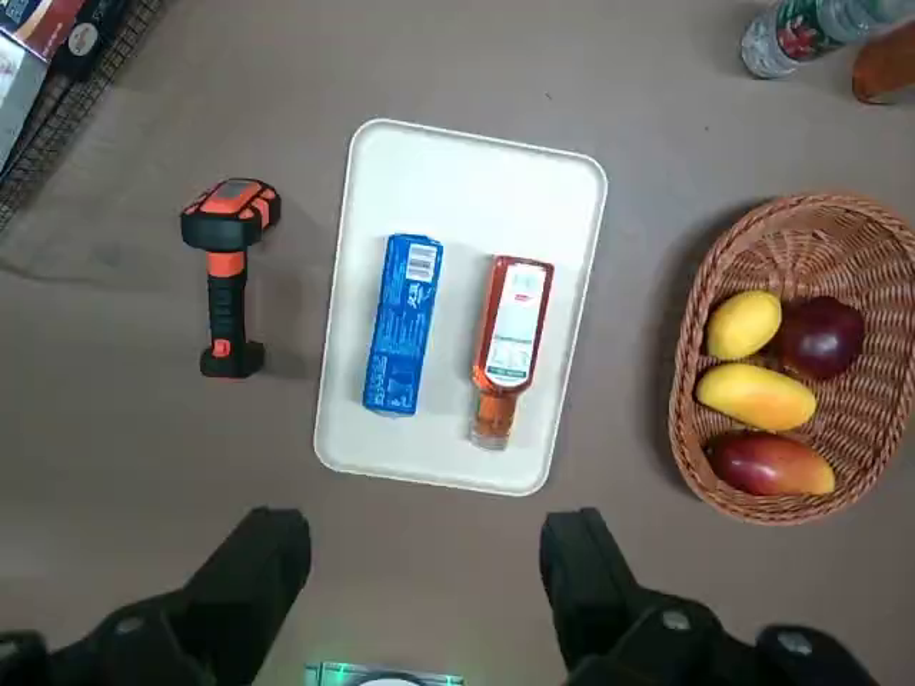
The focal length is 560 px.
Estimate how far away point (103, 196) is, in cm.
56.1
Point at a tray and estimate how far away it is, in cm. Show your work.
Location: (483, 196)
Endpoints: (426, 482), (483, 138)
Span in the image = sqrt((483 - 426)^2 + (482 - 138)^2) = 349 px
True span: about 37.7 cm
Distance from the camera = focal length * true span / span in the image = 560 * 37.7 / 349 = 60.5 cm
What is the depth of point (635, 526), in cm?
64.9
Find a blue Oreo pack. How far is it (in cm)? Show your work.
Location: (411, 272)
Endpoints: (387, 412), (417, 236)
Span in the image = sqrt((417 - 387)^2 + (412 - 236)^2) = 179 px
True span: about 17.5 cm
Distance from the camera = focal length * true span / span in the image = 560 * 17.5 / 179 = 54.7 cm
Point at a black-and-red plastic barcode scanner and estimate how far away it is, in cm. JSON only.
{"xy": [226, 220], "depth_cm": 46.2}
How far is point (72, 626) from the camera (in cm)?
65.2
